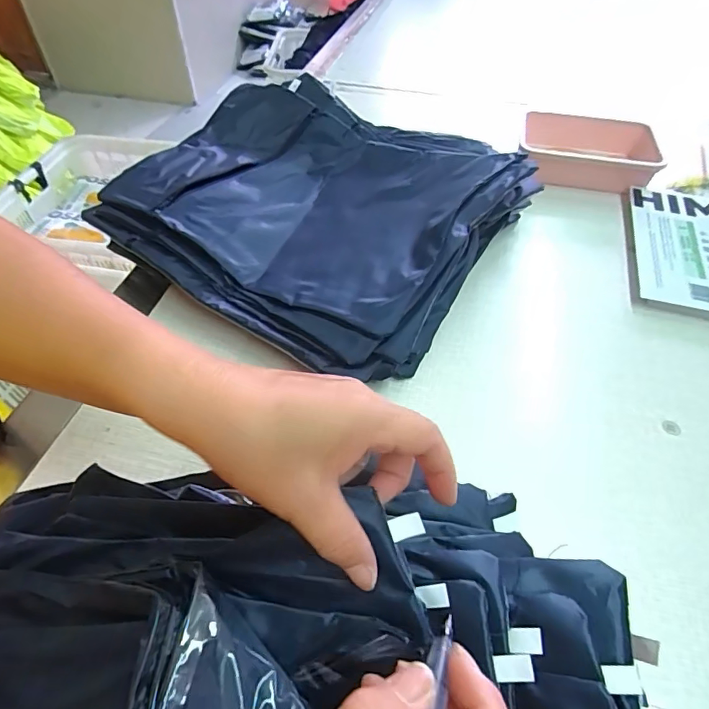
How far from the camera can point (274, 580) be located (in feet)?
0.74

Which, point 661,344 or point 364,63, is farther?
point 364,63

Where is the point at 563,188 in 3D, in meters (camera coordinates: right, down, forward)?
(0.272, -0.216, 0.616)

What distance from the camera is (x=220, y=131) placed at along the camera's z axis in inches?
22.09

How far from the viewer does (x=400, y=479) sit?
9.50 inches

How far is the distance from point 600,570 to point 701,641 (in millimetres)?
112

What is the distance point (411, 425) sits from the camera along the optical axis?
0.705 feet

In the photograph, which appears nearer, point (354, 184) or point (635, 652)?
point (635, 652)

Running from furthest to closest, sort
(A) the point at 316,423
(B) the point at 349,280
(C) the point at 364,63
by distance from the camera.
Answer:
1. (C) the point at 364,63
2. (B) the point at 349,280
3. (A) the point at 316,423

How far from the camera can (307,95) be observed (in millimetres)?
584

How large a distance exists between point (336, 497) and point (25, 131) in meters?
2.21

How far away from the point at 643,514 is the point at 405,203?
1.156ft

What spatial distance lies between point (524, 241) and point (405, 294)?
22.4cm

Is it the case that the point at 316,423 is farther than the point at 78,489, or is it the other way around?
the point at 78,489

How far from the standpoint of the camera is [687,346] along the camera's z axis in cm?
43.2

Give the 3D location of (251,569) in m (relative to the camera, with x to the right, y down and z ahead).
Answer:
(-0.049, 0.101, 0.224)

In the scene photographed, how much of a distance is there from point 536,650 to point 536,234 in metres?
0.44

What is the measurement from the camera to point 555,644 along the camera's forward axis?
0.22 meters

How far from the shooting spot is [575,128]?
0.66 m

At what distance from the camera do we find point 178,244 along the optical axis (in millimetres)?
431

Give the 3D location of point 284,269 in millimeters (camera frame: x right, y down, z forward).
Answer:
(-66, -80, 447)

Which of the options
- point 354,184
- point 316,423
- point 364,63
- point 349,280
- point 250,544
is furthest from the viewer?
point 364,63

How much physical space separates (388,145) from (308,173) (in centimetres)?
10.7
